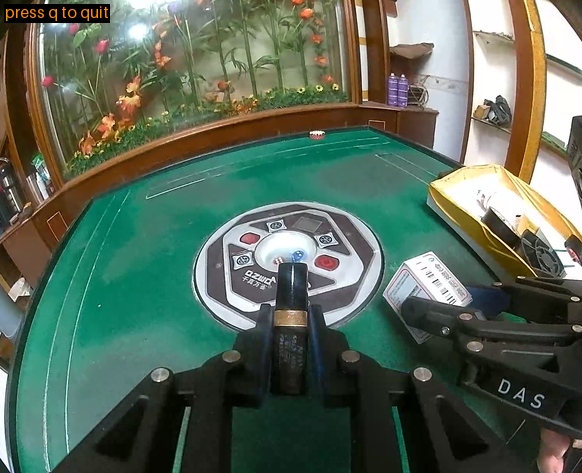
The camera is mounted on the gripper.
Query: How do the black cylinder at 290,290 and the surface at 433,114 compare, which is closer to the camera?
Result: The black cylinder at 290,290.
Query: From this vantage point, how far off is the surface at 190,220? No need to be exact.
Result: 31 cm.
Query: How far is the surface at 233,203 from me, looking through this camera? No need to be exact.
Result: 33 cm.
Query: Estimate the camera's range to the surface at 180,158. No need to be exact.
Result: 105 cm.
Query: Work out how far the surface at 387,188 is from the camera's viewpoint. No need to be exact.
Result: 33 cm.
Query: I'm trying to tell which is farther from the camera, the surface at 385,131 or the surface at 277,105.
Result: The surface at 277,105.
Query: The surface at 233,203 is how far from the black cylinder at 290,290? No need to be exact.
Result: 24 cm.
